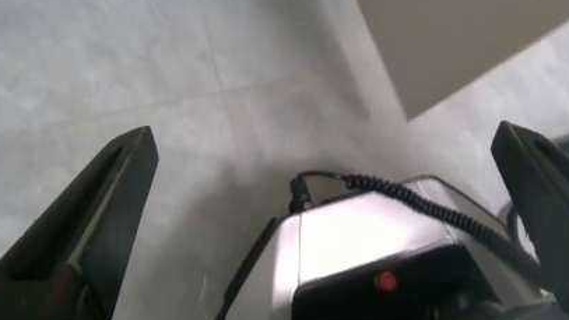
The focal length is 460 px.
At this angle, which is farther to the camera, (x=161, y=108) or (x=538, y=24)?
(x=161, y=108)

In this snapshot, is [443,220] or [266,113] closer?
[443,220]

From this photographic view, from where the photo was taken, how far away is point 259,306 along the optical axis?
1.942 ft

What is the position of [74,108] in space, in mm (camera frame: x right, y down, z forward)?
(-386, -95, 841)

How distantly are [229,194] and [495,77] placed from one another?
0.663 meters

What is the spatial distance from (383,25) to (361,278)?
1.460 ft

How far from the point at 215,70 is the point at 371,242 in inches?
18.66

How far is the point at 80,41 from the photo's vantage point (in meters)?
0.864

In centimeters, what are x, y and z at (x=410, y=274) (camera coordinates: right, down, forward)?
(17.5, 16.1, 63.7)

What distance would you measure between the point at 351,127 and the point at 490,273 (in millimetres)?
406

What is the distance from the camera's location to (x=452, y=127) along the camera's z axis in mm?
991

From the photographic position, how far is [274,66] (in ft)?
3.068

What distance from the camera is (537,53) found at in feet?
3.555

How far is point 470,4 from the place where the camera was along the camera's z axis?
622 millimetres

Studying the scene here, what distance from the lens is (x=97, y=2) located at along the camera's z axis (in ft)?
2.900

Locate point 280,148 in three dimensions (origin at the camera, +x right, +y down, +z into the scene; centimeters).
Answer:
(-1.0, -2.2, 90.6)

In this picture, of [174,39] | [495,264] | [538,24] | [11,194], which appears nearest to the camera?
[538,24]

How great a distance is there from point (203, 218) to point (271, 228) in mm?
265

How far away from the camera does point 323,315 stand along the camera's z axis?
0.603 meters

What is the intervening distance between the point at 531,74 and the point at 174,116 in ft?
2.726

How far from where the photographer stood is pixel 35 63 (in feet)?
2.753

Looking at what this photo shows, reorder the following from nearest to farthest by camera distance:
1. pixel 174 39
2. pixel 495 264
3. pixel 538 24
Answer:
1. pixel 538 24
2. pixel 495 264
3. pixel 174 39

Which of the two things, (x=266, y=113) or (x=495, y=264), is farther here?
(x=266, y=113)
